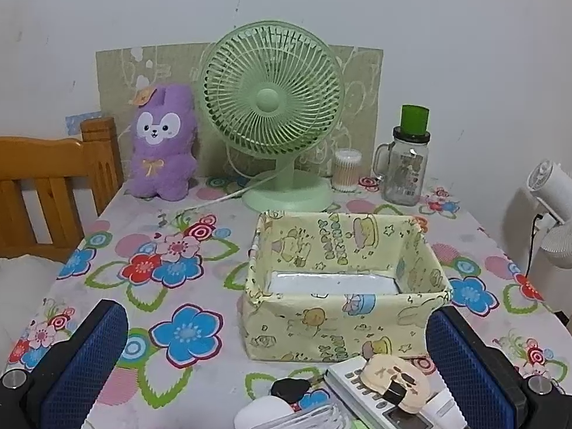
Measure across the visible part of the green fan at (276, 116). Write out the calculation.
True size ≈ 21.6 cm
Edge pixels: (201, 116), (339, 116)
Size in the image = 339 − 201 = 138 px
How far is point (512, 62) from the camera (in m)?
0.693
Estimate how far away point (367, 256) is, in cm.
46.1
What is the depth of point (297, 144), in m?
0.555
